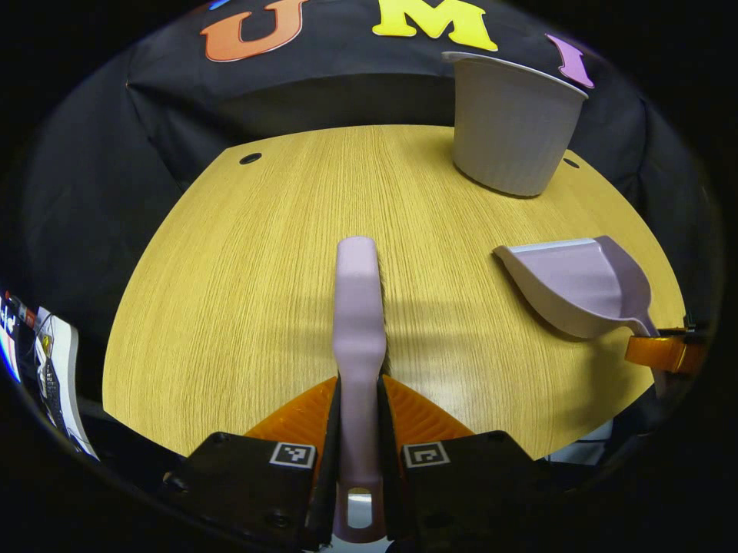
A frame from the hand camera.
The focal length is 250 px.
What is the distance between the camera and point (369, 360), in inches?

5.7 in

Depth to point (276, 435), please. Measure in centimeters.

8.1 cm

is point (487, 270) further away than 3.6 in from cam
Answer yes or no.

yes

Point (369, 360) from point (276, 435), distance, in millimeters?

77 mm

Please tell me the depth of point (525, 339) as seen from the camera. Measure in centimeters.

18.2 cm

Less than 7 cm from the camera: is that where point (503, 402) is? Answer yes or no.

no

